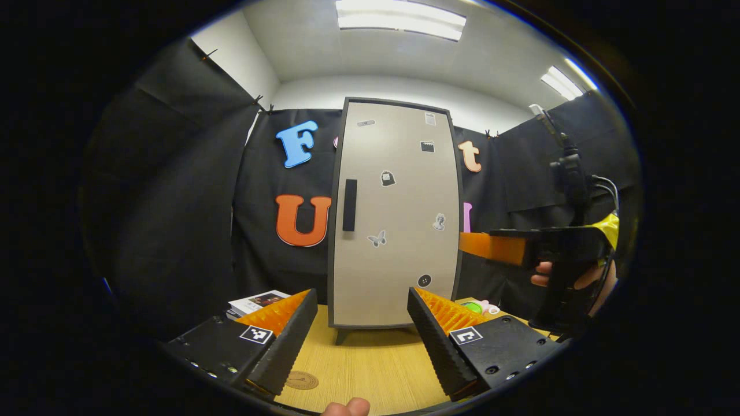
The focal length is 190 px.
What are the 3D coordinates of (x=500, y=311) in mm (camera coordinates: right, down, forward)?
(528, 465, 487)

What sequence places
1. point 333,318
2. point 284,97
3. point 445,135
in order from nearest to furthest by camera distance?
point 333,318 → point 445,135 → point 284,97

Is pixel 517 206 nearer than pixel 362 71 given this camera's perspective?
Yes

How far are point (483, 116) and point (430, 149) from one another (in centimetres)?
165.2

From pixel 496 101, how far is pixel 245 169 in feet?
8.906

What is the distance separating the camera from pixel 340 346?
0.435 m

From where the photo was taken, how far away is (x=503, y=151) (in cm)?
102.3

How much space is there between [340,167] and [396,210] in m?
0.198

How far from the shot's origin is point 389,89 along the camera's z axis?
4.943 feet

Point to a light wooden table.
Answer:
(370,370)

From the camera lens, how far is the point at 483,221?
0.989 metres

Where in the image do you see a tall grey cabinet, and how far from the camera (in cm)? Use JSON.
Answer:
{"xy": [393, 231], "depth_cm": 46.8}

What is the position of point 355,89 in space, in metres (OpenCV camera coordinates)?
(-0.132, -1.374, 1.506)

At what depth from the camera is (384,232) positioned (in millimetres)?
467

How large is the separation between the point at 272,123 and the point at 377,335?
55.61 inches

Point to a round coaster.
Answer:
(301, 380)

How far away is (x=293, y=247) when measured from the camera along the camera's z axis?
83.5 centimetres

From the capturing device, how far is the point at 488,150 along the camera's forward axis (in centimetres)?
109.4

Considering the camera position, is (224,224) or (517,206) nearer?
(224,224)

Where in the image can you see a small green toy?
[475,307]

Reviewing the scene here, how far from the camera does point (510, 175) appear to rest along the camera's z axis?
977 mm
